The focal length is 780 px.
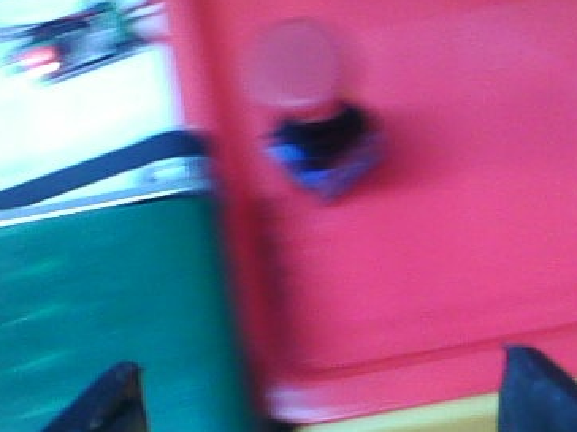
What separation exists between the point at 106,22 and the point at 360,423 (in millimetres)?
227

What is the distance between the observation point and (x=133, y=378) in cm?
10.6

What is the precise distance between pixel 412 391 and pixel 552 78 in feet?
0.520

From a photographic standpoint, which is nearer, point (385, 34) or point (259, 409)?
point (259, 409)

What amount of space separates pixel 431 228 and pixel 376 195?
0.088ft

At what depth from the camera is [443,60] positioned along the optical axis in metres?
0.345

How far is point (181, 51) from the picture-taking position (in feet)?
1.075

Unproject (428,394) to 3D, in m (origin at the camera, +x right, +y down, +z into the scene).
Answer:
(0.046, 0.059, 0.256)

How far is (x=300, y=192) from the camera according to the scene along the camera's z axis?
0.323 meters

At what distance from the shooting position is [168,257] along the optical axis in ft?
0.793

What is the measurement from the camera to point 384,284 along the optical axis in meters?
0.302

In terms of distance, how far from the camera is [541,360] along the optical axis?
106 millimetres

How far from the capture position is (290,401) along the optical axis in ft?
0.849

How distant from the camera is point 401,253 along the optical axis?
0.307 metres

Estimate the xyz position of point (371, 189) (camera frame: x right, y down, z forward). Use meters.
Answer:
(0.034, -0.011, 0.320)

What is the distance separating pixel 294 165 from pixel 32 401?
128 mm

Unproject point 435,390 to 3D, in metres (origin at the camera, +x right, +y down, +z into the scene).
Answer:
(0.048, 0.057, 0.256)

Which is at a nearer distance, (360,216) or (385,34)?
(360,216)

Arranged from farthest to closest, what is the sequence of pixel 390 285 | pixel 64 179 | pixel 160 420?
1. pixel 390 285
2. pixel 64 179
3. pixel 160 420

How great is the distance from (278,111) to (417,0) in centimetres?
13.8

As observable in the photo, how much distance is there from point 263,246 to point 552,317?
0.373 ft

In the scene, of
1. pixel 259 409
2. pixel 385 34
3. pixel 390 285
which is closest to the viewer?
pixel 259 409

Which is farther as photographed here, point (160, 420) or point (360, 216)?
point (360, 216)
